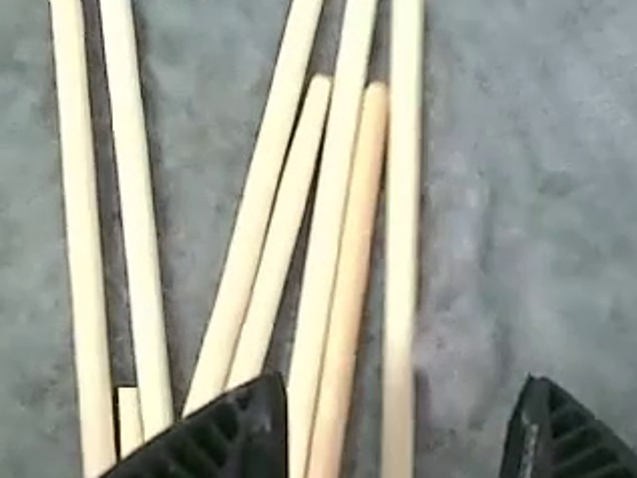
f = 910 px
Tell me how far into the scene point 81,240 sits, measured from the camera. Give it in inches.

7.0

Point 635,264 is how far from point 81,240, in inches?

4.4

Quick one: depth of point 356,149, in inches?

7.2

Point 320,266: more than 4 inches from the lens or not?

yes

How far does point 322,139 lie from the point of view of this shot, in inches?

7.3

quick q: point 53,91 under 20 inches from the cam?

yes

what depth is point 422,181 at
Give it in inches.

7.3

